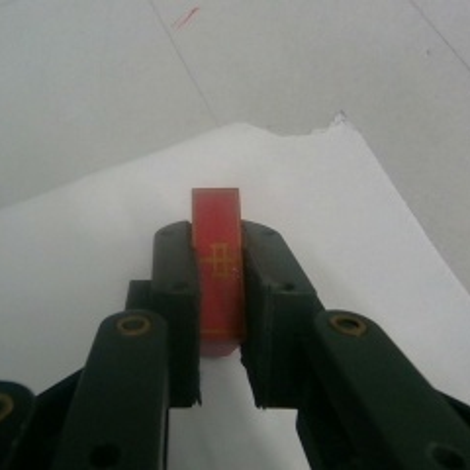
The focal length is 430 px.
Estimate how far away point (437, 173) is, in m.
0.137
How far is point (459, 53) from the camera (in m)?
0.153
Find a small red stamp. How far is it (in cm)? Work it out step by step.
Location: (216, 261)
Endpoints: (215, 188), (221, 352)
Size in the image = sqrt((221 - 215)**2 + (352 - 188)**2) = 164 px
Real size ~ 3.9 cm
Depth = focal length * real size / size in the image = 430 * 3.9 / 164 = 10.2 cm
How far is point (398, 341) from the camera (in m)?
0.119
